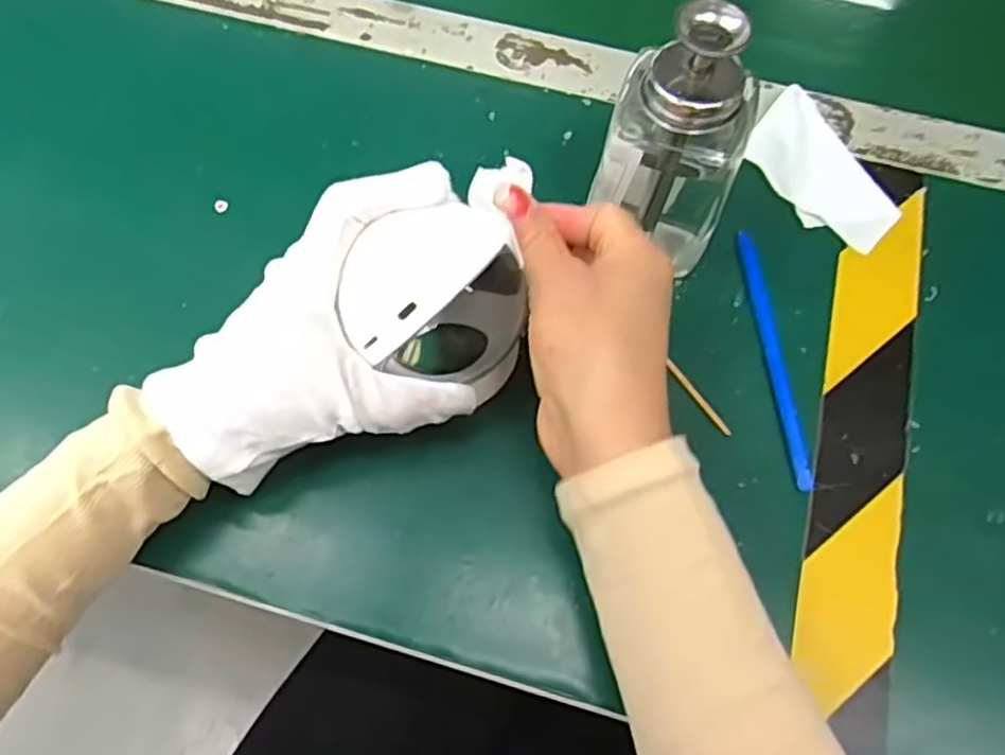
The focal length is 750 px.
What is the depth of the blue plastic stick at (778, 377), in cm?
34.7
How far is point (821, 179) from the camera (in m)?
0.378
